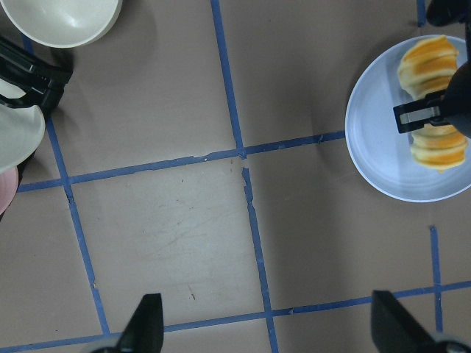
Q1. Work out where to send the fingers, relative to themselves, to reach the plate located at (380, 150). [millimeters]
A1. 169 mm to the right; 61 mm up; 289 mm forward

